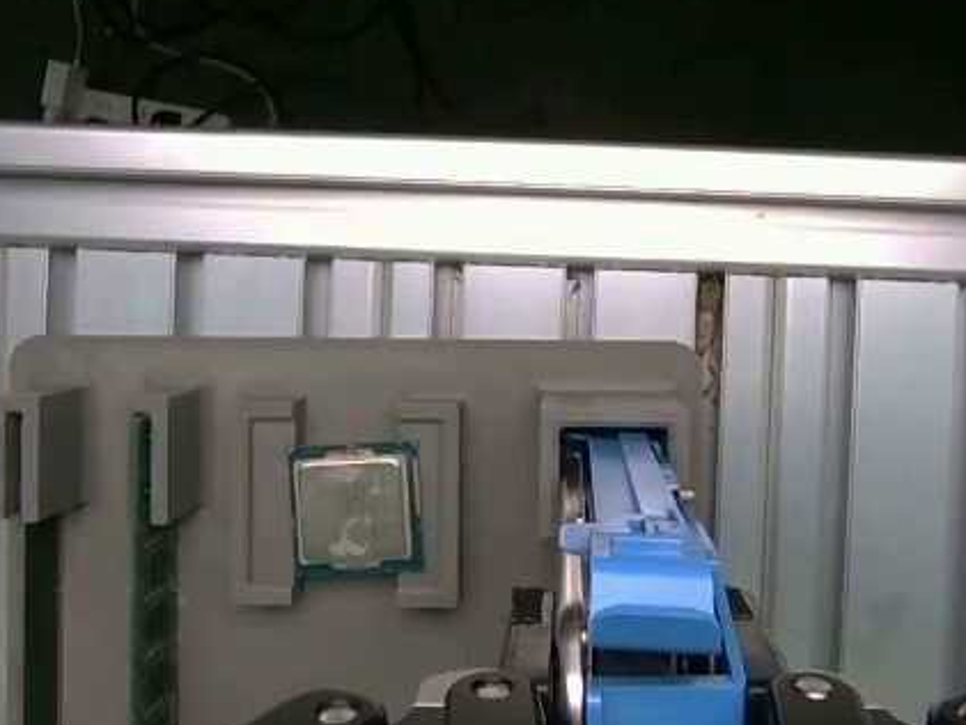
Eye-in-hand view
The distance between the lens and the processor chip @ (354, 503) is 0.257 meters.
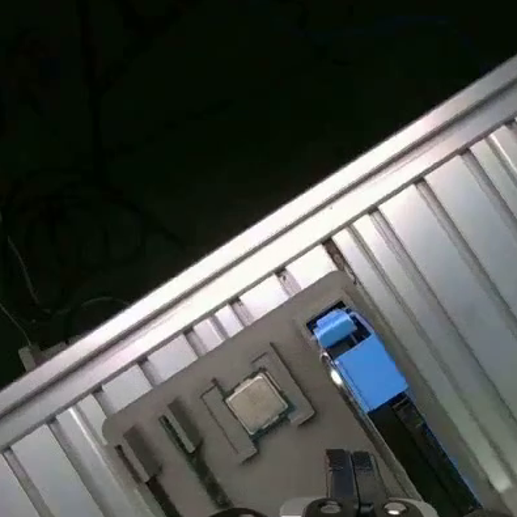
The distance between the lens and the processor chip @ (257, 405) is 0.354 meters.
